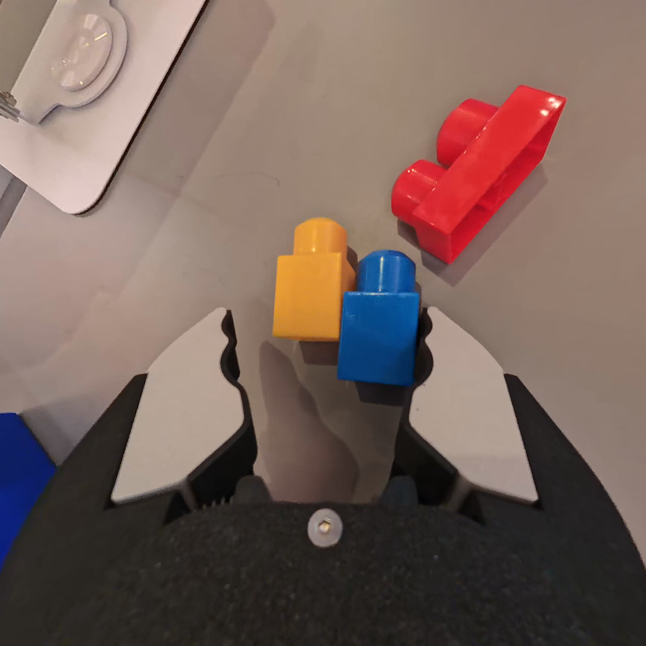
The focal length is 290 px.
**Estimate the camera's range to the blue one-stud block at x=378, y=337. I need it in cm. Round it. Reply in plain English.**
The blue one-stud block at x=378, y=337 has a depth from the camera of 12 cm.

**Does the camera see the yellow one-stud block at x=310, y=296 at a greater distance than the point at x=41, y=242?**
no

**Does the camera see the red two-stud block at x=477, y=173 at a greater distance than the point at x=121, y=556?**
yes

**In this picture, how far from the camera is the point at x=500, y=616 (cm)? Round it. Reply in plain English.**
Along the camera's viewing axis, the point at x=500, y=616 is 4 cm out.

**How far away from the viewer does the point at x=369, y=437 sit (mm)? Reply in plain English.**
The point at x=369, y=437 has a depth from the camera of 143 mm.

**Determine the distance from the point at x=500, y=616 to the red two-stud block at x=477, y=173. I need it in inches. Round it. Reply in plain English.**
Between the point at x=500, y=616 and the red two-stud block at x=477, y=173, the distance is 5 in.

